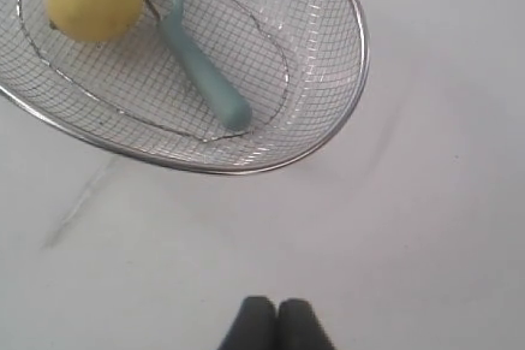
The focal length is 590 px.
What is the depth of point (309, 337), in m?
0.097
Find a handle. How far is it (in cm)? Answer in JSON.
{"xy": [221, 96], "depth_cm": 41.9}
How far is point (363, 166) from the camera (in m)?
0.447
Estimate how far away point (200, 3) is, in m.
0.460
